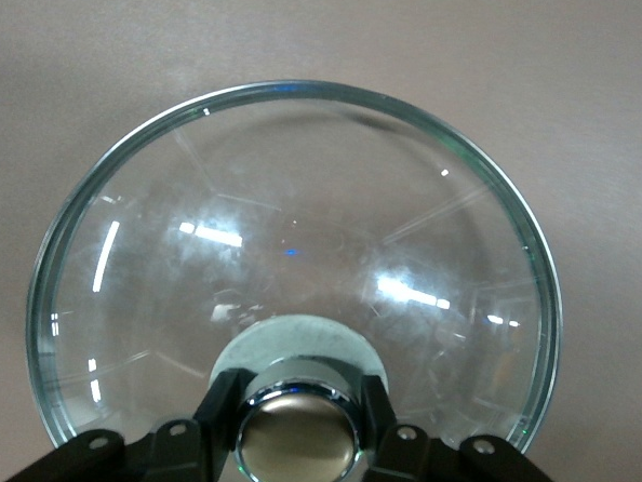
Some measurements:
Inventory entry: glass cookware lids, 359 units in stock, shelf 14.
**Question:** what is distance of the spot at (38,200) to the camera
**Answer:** 22.3 centimeters.

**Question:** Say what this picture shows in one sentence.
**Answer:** A round, clear glass lid with a metallic knob lies on a plain brownish-grey surface, with black gripper fingers on either side of the knob.

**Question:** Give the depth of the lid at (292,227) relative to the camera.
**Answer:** 21.6 centimeters.

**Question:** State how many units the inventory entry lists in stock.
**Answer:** 359 units

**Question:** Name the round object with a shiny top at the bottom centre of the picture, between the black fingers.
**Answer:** The lid's knob

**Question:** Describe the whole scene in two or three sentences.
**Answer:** A transparent round glass lid rests on a plain brownish-grey surface, with bright light reflections scattered across the glass. Its knob has a shiny metallic top and sits over a pale round base near the bottom of the view. Two black gripper fingers with visible screws reach in from the lower corners to either side of the knob.

